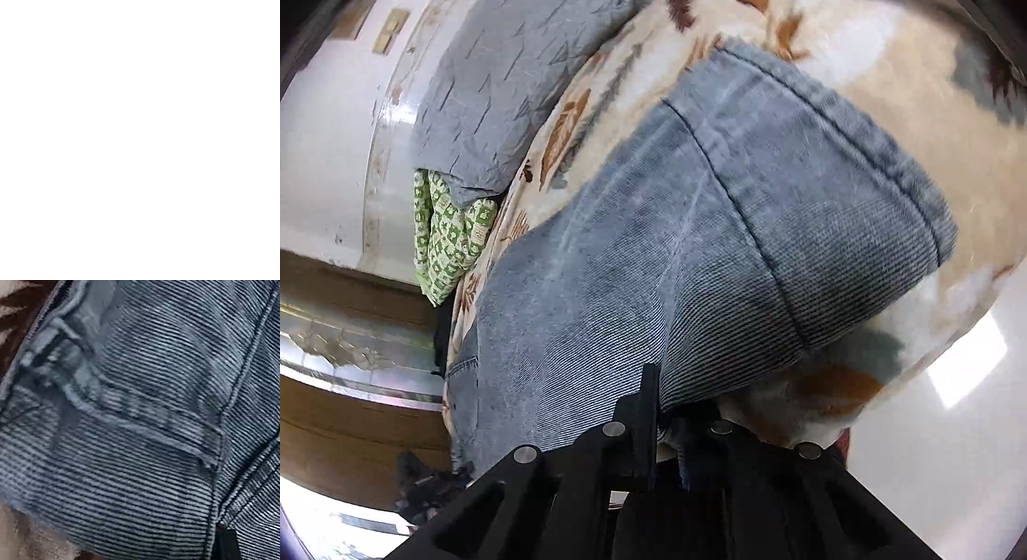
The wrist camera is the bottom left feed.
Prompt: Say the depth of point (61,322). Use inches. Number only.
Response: 3.7

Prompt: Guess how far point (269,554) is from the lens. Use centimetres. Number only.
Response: 13.0

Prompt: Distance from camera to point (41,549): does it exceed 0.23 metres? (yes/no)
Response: no

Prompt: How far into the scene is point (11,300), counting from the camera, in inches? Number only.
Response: 4.2

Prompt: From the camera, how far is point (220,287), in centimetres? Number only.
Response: 11.1

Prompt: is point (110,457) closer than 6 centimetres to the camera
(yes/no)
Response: no

